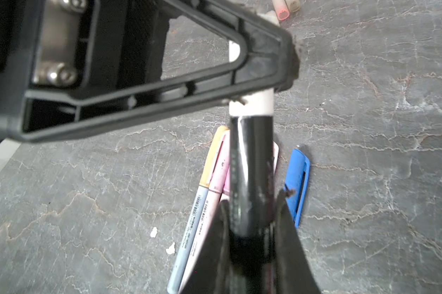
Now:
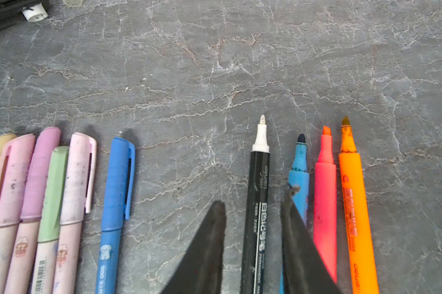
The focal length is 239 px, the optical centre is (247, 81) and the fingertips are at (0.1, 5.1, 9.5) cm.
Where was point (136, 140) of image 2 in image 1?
[311, 157]
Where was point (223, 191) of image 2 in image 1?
[401, 245]
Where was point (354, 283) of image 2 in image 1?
out of view
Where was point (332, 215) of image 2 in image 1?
out of view
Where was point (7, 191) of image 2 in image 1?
[219, 167]
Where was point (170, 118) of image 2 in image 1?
[345, 145]
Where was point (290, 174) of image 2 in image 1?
out of view
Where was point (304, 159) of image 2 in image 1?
out of view
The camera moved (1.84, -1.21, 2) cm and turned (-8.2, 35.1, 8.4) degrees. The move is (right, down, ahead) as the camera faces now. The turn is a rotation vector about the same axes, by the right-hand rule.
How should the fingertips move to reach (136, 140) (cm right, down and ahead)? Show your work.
In image 1: (311, 157)
Lens distortion: small
Corrected for the turn = (311, 157) rotated by (8.2, -35.1, -8.4) degrees = (168, 122)
Parallax in x = 168 − 136 = 32 px
Pixels from centre = 168 − 247 = -79 px
Depth = (focal length × move right − pixels from centre × move ahead) / parallax = (239 × 1.84 − (-79) × 2) / 32 = (439.76 − (-158)) / 32 = 597.76 / 32 = 18.7 cm
Right of the camera ≈ -8.7 cm
Down from the camera ≈ 4.4 cm
From the fingertips = (right, down, depth) − fingertips = (-8.7, 4.4, 18.7) − (0.1, 5.1, 9.5) = (-8.8, -0.7, 9.2) cm
Would closing now pinch that exact spot? no
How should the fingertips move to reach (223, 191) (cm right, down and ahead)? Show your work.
In image 1: (401, 245)
Lens distortion: small
Corrected for the turn = (401, 245) rotated by (8.2, -35.1, -8.4) degrees = (248, 167)
Parallax in x = 248 − 223 = 25 px
Pixels from centre = 248 − 247 = 1 px
Depth = (focal length × move right − pixels from centre × move ahead) / parallax = (239 × 1.84 − 1 × 2) / 25 = (439.76 − 2) / 25 = 437.76 / 25 = 17.5 cm
Right of the camera ≈ -1.8 cm
Down from the camera ≈ 7.6 cm
From the fingertips = (right, down, depth) − fingertips = (-1.8, 7.6, 17.5) − (0.1, 5.1, 9.5) = (-1.9, 2.5, 8.0) cm
Would closing now pinch that exact spot? no
